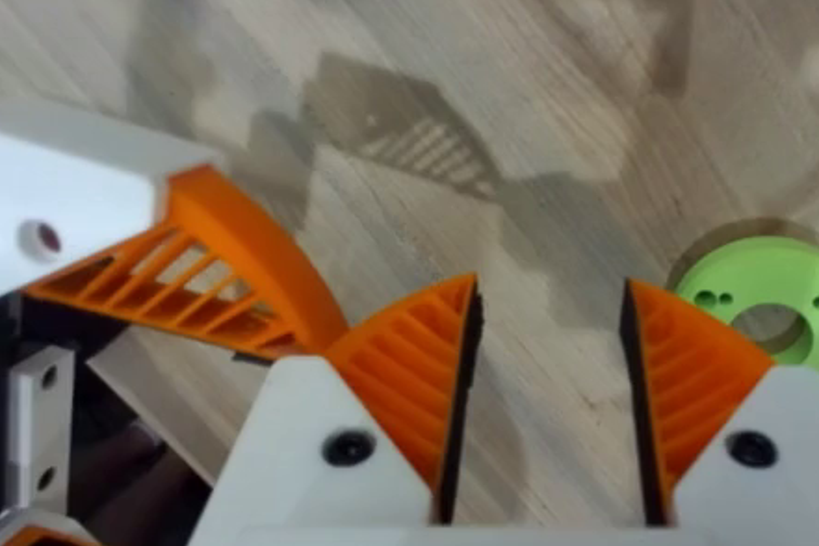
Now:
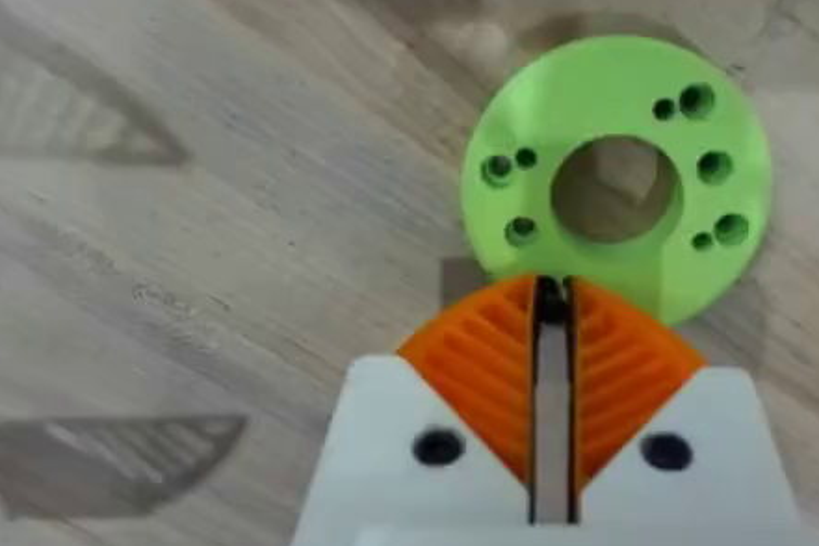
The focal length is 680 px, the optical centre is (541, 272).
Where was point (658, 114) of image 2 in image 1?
[815, 303]
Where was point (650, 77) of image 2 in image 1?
[817, 279]
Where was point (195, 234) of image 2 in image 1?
[490, 258]
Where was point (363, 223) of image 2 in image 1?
[597, 288]
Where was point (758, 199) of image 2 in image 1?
out of view
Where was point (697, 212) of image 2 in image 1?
[813, 363]
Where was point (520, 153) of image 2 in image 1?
[724, 295]
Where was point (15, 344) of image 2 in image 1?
[342, 280]
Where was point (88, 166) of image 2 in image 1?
[443, 197]
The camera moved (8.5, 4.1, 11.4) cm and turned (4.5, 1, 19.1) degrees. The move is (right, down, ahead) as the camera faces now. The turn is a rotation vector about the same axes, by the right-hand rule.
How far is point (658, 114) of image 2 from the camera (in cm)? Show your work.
In image 1: (815, 303)
Lens distortion: small
Corrected for the turn = (815, 303) rotated by (-4.5, -1, -19.1) degrees = (806, 266)
Parallax in y = 266 - 114 = 152 px
Pixels from centre = 266 - 272 = -6 px
Depth = (focal length × move down - pixels from centre × move ahead) / parallax = (680 × 4.1 - (-6) × 11.4) / 152 = (2788 - (-68.4)) / 152 = 2856.4 / 152 = 18.8 cm
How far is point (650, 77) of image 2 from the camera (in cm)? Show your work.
In image 1: (817, 279)
Lens distortion: small
Corrected for the turn = (817, 279) rotated by (-4.5, -1, -19.1) degrees = (799, 243)
Parallax in y = 243 - 77 = 166 px
Pixels from centre = 243 - 272 = -29 px
Depth = (focal length × move down - pixels from centre × move ahead) / parallax = (680 × 4.1 - (-29) × 11.4) / 166 = (2788 - (-330.6)) / 166 = 3118.6 / 166 = 18.8 cm
